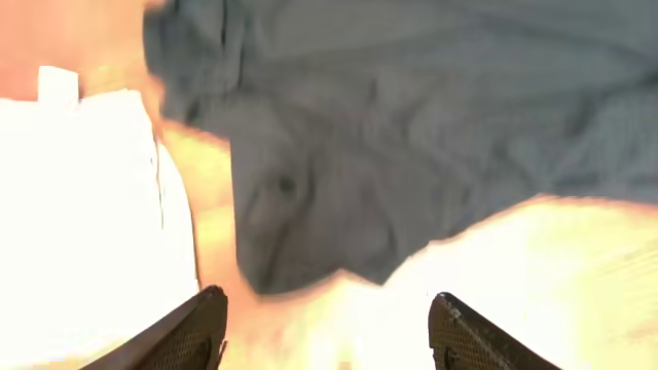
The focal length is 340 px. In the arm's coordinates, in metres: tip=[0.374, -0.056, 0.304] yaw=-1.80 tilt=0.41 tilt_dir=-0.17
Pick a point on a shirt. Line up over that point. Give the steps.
Shirt: at (411, 135)
Where the gripper would land: (336, 201)
Error right in the image: about 0.090 m
Error up in the image: about 0.082 m
Image right, in the arm's axes = (cos(yaw), sin(yaw)) = (cos(-1.80), sin(-1.80)) = (-0.227, -0.974)
Image up, in the arm's axes = (-sin(yaw), cos(yaw)) = (0.974, -0.227)
Move = error right * image right + error up * image up = 0.090 * (-0.227, -0.974) + 0.082 * (0.974, -0.227) = (0.059, -0.106) m
Target = tip + move = (0.374, -0.056) + (0.059, -0.106) = (0.433, -0.162) m
Length of the move = sqrt(0.059^2 + (-0.106)^2) = 0.121 m
Lined up to begin with (within 0.02 m)? 0.121 >= 0.02, so no
